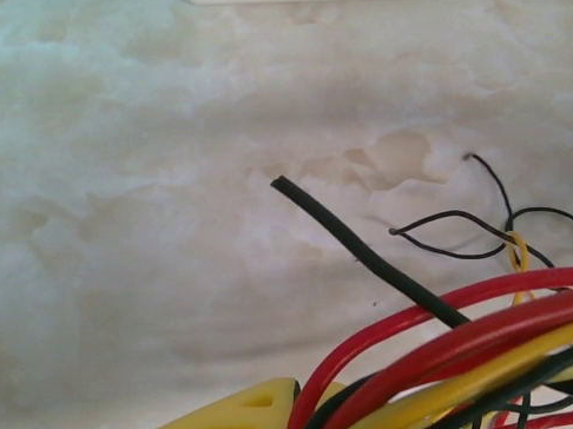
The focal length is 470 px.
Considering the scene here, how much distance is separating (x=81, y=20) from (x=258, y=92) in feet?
0.267

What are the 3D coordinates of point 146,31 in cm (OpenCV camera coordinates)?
(-6.0, -7.9, 20.6)

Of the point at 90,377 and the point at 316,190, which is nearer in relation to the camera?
the point at 90,377

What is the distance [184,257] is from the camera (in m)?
0.181

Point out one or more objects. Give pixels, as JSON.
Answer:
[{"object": "cables", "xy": [496, 325]}]

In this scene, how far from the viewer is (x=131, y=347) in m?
0.169

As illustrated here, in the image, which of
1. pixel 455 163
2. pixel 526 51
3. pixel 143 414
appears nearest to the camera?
pixel 143 414

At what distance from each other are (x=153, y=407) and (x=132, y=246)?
60mm

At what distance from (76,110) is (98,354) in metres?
0.098

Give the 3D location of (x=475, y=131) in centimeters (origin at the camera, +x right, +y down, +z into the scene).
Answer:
(8.7, -3.8, 21.2)

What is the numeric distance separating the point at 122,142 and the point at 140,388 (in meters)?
0.096

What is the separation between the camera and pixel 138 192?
7.31 inches

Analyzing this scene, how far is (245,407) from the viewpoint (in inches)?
3.03

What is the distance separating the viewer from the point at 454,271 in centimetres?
19.2

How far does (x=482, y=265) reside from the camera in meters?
0.194

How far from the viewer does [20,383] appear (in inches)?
6.37

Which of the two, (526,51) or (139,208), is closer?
(139,208)

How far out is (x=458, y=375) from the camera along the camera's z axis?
59 millimetres
